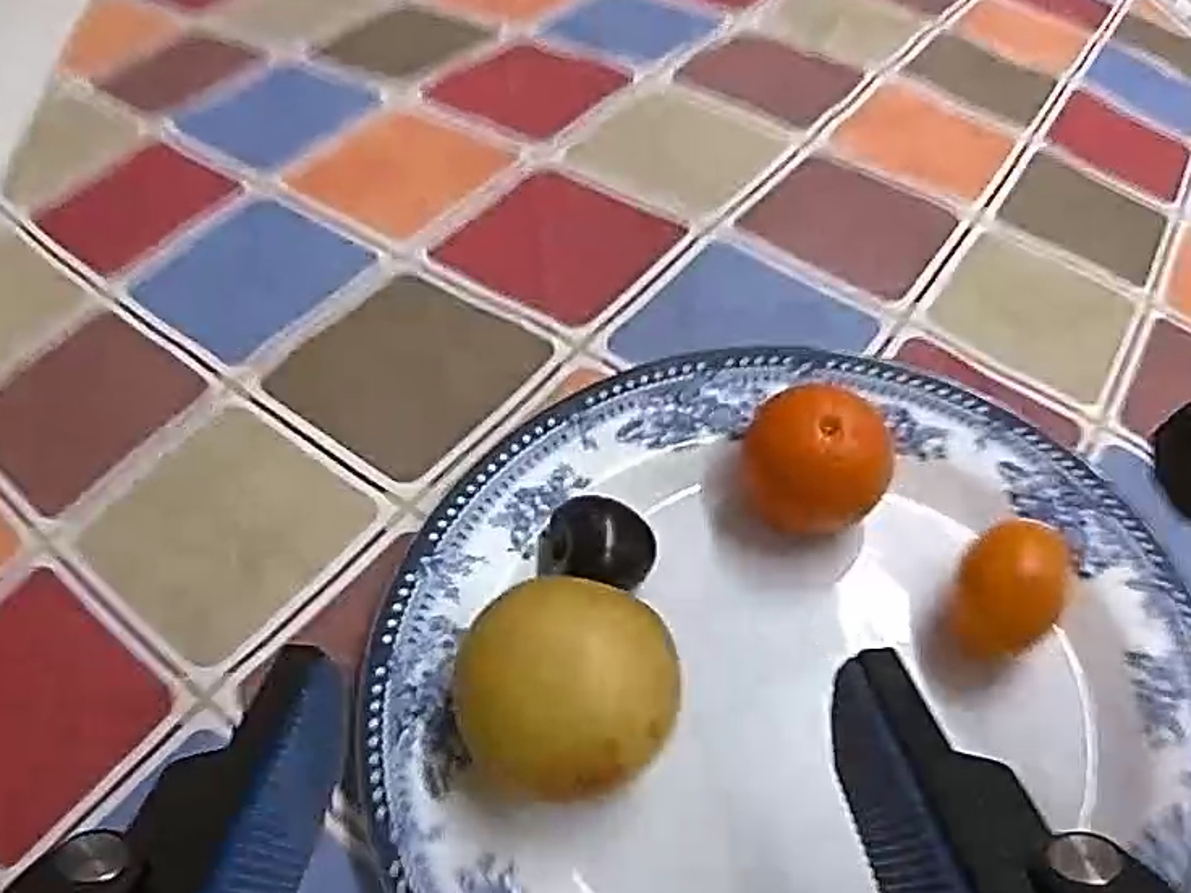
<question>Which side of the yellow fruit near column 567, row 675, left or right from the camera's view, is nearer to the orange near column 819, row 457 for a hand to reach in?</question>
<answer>right</answer>
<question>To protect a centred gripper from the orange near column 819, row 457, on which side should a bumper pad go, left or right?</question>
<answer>right</answer>
